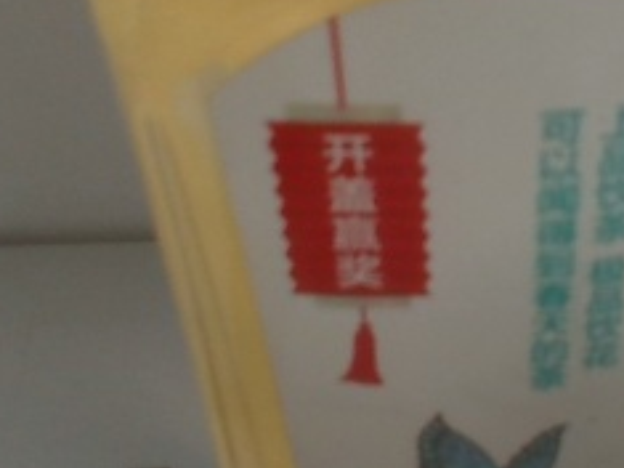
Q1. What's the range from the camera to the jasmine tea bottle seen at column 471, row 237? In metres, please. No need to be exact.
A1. The camera is 0.10 m from the jasmine tea bottle seen at column 471, row 237.

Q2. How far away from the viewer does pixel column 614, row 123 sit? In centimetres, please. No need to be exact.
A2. 9 cm.

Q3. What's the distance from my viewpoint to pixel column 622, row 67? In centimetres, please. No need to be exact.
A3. Approximately 8 cm.

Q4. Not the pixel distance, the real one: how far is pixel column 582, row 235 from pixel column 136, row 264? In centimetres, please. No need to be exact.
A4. About 17 cm.

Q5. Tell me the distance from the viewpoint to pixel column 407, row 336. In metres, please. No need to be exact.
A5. 0.10 m from the camera.

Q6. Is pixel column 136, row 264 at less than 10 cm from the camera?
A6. no

